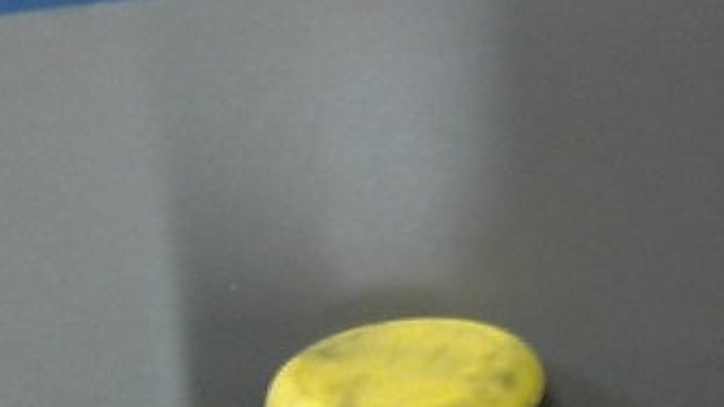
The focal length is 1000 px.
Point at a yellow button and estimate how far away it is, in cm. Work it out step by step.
Pixel: (412, 390)
Edges: (268, 393), (541, 393)
Apparent size = 541 − 268 = 273 px
Real size ≈ 3.8 cm
Depth = focal length × real size / apparent size = 1000 × 3.8 / 273 = 13.9 cm
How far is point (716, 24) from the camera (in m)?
0.147
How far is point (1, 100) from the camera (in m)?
0.158
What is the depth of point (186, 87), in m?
0.155
